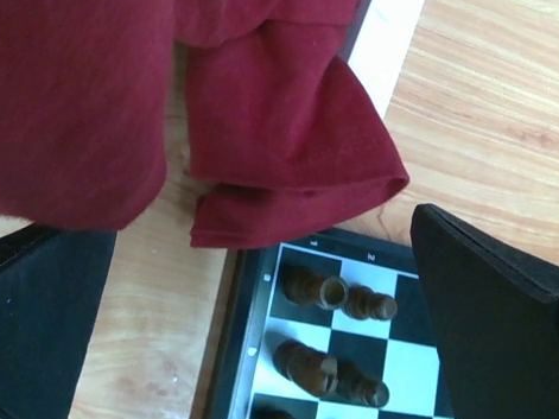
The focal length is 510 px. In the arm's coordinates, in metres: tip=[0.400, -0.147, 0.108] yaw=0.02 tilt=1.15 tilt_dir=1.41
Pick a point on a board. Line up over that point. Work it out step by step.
Board: at (391, 349)
Spot straight below the gripper: (200, 229)
Offset right in the image ~ 0.097 m
Offset up in the image ~ -0.052 m
Image right, in the arm's axes = (cos(yaw), sin(yaw)) = (cos(0.02), sin(0.02)) = (1.000, 0.020)
Image up, in the arm's axes = (-sin(yaw), cos(yaw)) = (-0.020, 1.000)
Move = offset right * image right + offset up * image up = 0.097 * (1.000, 0.020) + (-0.052) * (-0.020, 1.000) = (0.098, -0.050) m
Goal = tip + move = (0.400, -0.147) + (0.098, -0.050) = (0.498, -0.197) m
Length of the move = sqrt(0.098**2 + (-0.050)**2) = 0.110 m
Lined up before the move (within 0.02 m)? 0.110 >= 0.02, so no
